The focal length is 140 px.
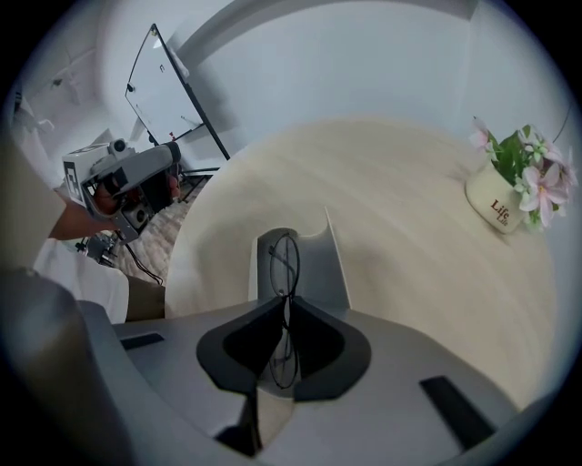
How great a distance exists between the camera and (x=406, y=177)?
0.651 ft

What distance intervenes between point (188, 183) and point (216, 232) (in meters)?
2.759

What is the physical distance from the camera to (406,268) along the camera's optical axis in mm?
117

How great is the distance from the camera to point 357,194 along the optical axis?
205 millimetres

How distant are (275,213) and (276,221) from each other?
18 mm

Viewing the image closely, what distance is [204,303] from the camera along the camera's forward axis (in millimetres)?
169

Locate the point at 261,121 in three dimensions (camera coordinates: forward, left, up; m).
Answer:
(0.953, 0.228, 0.902)

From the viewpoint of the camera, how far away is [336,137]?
1.104ft

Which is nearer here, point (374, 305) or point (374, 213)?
point (374, 305)

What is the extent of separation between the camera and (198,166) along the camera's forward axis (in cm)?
192.6

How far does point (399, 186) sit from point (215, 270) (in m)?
0.333

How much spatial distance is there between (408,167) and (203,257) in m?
0.435

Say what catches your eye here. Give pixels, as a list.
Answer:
- whiteboard (167, 86)

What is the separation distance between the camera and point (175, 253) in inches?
9.18

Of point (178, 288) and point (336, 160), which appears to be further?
point (336, 160)

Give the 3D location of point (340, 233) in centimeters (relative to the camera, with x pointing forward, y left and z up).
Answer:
(16.6, -6.5, -0.4)

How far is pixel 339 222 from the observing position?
17.9cm
